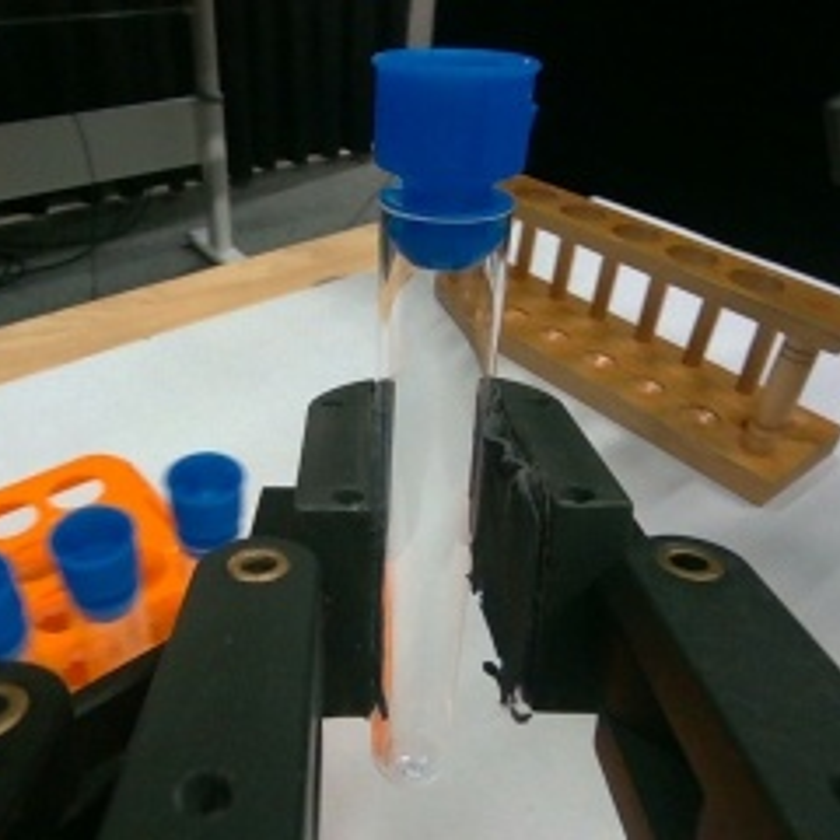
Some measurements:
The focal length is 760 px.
Q: If this photo were flipped top-to-bottom, on which side would the wooden tube rack @ <719, 414> appear, right or left? Format: JSON
A: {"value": "right"}
Q: To set a sponge in the opposite half of the image from the blue cap @ <92, 540>, should the robot put it in the right or left half? Format: JSON
A: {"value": "right"}
